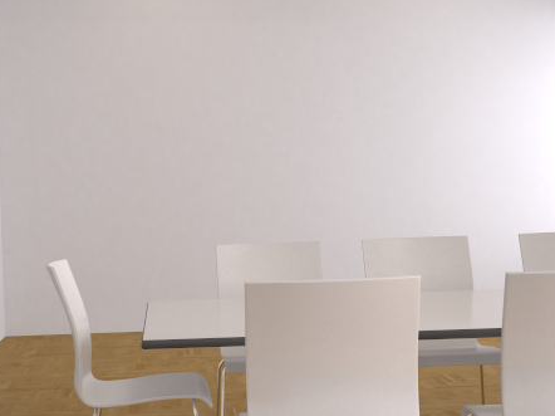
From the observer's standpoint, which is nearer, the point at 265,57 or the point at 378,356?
the point at 378,356

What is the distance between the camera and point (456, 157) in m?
9.63

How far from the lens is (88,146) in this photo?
367 inches

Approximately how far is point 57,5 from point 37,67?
0.55 meters

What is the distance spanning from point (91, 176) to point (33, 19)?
1.42 meters

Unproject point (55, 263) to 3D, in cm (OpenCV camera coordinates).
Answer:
(-82, 21, 407)

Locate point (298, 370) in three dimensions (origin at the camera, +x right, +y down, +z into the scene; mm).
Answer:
(54, 444, 3093)

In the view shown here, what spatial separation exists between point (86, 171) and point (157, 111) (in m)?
0.79

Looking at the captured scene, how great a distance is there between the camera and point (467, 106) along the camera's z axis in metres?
9.64

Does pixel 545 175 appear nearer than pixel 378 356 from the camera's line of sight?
No

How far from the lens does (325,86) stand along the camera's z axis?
9514mm

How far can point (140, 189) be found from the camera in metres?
9.36

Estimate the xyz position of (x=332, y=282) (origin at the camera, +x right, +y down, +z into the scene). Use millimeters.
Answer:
(142, 197, 3006)

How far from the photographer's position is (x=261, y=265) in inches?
200

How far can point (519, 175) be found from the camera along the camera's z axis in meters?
9.69

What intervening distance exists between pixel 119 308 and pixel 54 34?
2390mm

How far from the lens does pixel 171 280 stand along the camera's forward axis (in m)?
9.41

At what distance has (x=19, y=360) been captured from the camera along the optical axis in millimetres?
7905

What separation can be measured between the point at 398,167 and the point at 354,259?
0.86 m

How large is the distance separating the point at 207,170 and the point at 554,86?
298cm

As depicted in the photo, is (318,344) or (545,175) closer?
(318,344)
